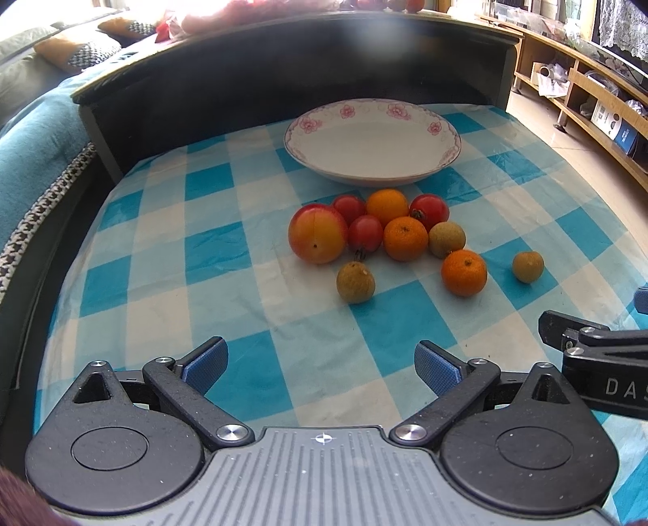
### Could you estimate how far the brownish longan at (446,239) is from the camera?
Roughly 20.4 centimetres.

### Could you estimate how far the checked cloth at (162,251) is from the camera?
Roughly 23.9 centimetres.

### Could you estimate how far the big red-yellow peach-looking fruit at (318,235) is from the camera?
Roughly 20.0 centimetres.

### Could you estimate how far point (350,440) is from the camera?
Roughly 5.9 centimetres.

